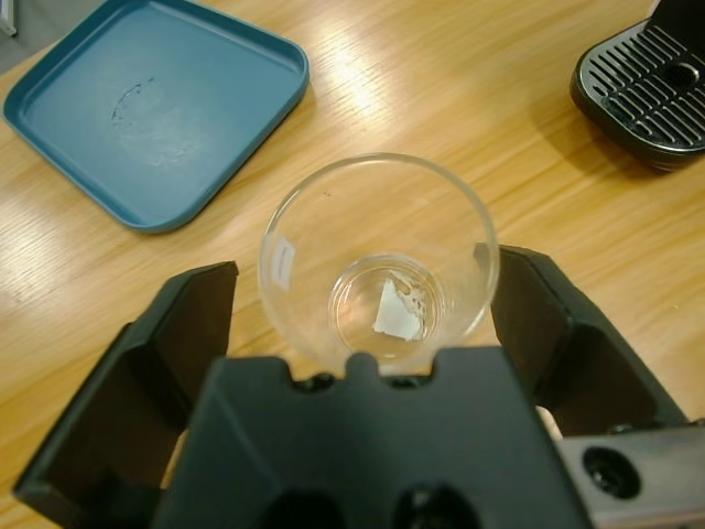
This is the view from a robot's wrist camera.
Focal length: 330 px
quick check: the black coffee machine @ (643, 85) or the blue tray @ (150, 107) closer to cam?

The black coffee machine

